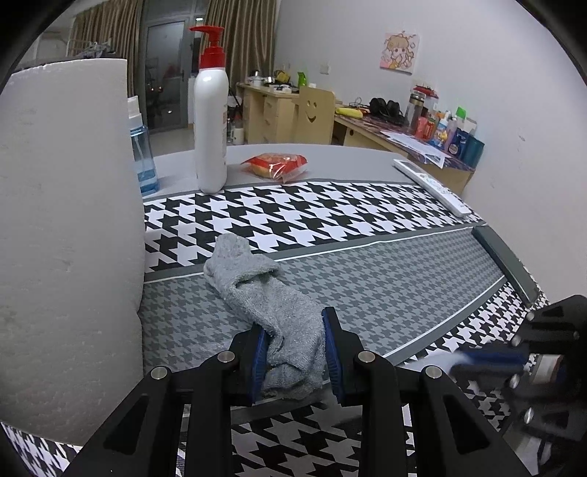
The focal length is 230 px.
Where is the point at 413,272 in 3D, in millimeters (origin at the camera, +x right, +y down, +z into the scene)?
(116, 17, 201)

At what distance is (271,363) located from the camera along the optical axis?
0.322 feet

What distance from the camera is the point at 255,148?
36.8 cm

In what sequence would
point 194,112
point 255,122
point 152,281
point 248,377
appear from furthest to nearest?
point 255,122, point 194,112, point 152,281, point 248,377

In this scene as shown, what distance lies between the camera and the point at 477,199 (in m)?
0.812

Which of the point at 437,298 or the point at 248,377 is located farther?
the point at 437,298

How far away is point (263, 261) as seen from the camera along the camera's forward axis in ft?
0.455

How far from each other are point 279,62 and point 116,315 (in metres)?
3.605

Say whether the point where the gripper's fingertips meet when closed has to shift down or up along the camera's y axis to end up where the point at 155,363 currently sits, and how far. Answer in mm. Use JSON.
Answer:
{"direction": "down", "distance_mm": 33}

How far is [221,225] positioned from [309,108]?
103.1 centimetres

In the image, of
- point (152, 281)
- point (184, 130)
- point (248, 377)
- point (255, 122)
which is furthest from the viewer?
point (184, 130)

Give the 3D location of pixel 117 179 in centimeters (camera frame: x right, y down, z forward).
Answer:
(-10.8, -4.6, 9.9)

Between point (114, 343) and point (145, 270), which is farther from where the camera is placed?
point (145, 270)

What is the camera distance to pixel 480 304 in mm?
181

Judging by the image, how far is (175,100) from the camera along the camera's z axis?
8.330ft

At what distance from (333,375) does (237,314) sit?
0.293 ft

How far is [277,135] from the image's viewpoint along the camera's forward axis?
1.551m

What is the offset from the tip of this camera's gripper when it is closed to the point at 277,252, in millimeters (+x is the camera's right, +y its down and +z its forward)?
(-16, -38, 65)

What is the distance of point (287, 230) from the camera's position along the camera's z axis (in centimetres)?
21.9

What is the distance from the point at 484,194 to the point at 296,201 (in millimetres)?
1062

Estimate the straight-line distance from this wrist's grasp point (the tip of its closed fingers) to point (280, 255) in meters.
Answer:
0.073

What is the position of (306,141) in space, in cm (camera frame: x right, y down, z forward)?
(5.5, -60.8, 109.3)

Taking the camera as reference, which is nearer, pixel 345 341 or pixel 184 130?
pixel 345 341

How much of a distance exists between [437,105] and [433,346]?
1295mm

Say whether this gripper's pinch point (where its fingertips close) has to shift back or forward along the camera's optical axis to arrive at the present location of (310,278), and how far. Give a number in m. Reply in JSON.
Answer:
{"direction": "forward", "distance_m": 0.050}

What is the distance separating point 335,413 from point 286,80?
3.045 metres

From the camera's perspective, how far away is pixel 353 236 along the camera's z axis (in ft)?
0.740
